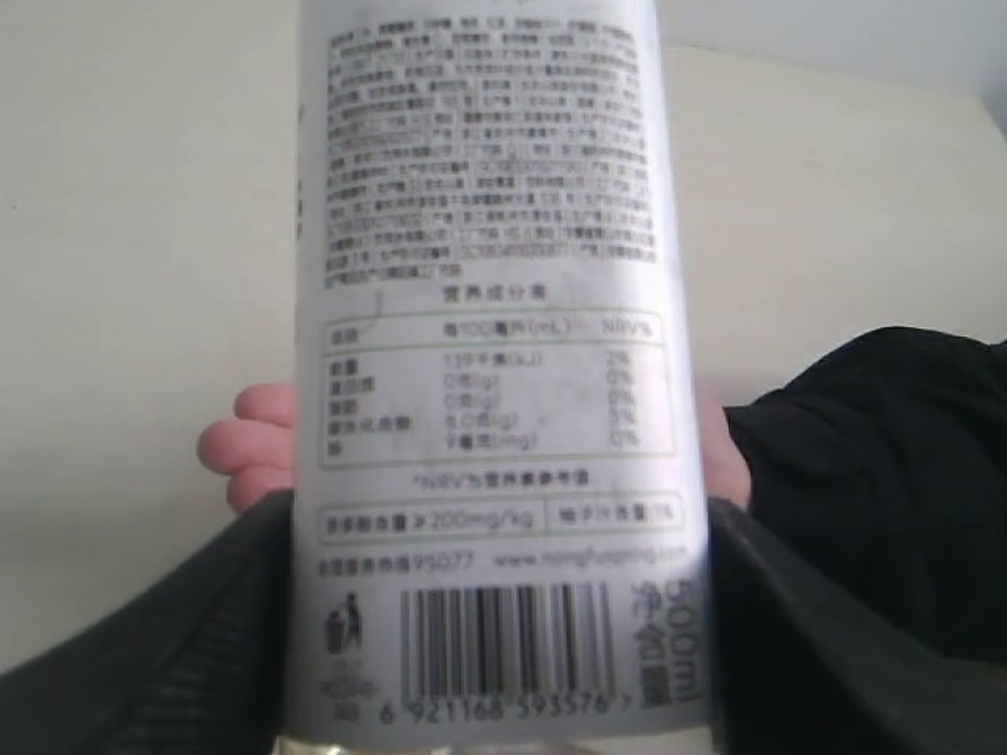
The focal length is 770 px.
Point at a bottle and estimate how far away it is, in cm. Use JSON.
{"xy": [501, 593], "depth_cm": 9.8}
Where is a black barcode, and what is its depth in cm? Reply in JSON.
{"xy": [515, 640], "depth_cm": 9.6}
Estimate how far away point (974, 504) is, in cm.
30.6
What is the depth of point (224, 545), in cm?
9.5
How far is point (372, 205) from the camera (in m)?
0.111
